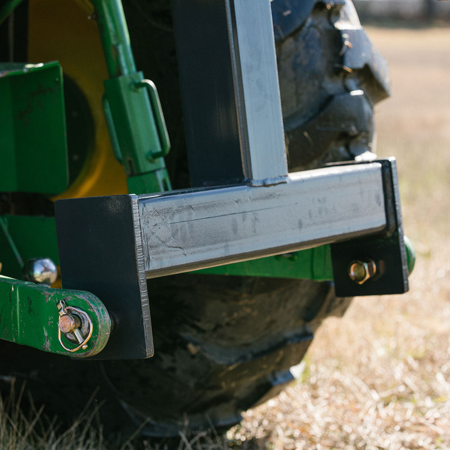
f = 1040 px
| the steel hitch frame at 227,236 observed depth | 1.30 meters |
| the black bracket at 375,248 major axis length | 0.20 meters |
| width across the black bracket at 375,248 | 0.11 meters |
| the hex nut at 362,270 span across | 0.03 meters |
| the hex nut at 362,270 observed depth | 1.52 meters |
